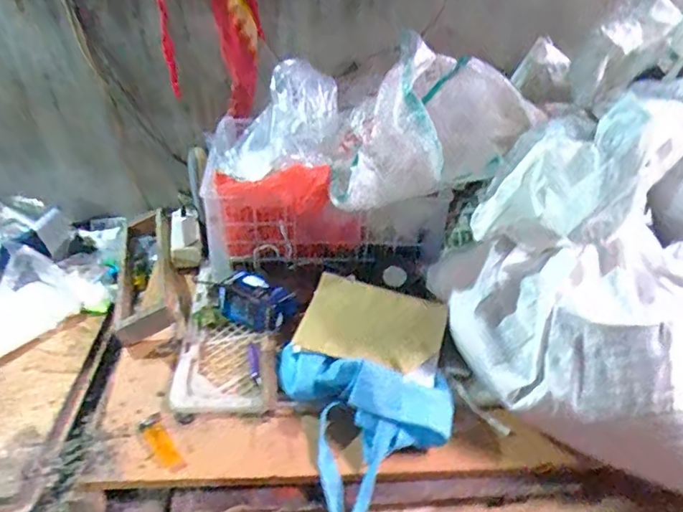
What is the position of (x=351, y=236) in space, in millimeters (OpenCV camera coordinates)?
(17, -33, 931)

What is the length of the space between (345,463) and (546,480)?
0.26m

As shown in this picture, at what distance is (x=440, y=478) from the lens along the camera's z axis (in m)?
0.69

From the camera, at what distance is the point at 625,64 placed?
2.824 feet

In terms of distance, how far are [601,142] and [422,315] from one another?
1.156 ft

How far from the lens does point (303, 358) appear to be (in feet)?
2.51

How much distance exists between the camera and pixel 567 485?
27.12 inches

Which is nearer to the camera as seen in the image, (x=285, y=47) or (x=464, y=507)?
(x=464, y=507)

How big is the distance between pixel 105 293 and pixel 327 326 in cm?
43.0

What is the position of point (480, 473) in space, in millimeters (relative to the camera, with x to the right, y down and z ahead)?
(178, 279, 693)

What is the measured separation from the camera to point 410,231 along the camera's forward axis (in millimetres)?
926

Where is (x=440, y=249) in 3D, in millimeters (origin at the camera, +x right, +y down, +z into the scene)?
(175, -11, 952)

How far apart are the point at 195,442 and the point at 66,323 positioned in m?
0.38

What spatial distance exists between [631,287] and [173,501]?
625mm

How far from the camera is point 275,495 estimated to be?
2.178ft

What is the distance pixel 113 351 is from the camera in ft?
2.77

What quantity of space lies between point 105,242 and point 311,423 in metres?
0.68

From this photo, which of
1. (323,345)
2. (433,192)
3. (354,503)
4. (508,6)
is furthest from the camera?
(508,6)

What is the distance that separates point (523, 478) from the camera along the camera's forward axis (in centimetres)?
69.7

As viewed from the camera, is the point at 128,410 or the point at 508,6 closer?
the point at 128,410

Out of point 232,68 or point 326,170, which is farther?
point 232,68

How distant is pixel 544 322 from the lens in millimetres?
701

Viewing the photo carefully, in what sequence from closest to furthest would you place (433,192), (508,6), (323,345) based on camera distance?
(323,345) → (433,192) → (508,6)
